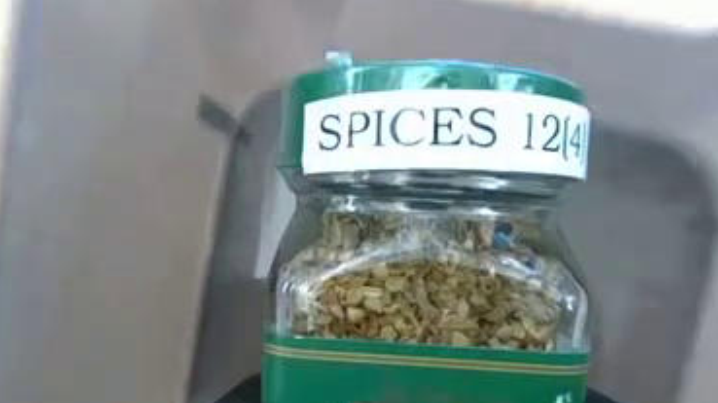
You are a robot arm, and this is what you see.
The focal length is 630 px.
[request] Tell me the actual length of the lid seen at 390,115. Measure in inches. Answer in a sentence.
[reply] The real-world length of the lid seen at 390,115 comes to approximately 1.5 inches.
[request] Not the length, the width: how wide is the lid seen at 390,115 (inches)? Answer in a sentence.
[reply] The true width of the lid seen at 390,115 is 0.5 inches.
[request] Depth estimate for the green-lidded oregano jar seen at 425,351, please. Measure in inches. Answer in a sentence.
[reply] The estimated depth of the green-lidded oregano jar seen at 425,351 from the camera is 2.9 inches.
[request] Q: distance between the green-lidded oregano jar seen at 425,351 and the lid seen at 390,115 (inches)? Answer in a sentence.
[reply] A straight line from the green-lidded oregano jar seen at 425,351 to the lid seen at 390,115 would be 1.1 inches long.
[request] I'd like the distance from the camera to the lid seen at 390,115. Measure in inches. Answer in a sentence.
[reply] The lid seen at 390,115 lies at roughly 2.9 inches from the camera.
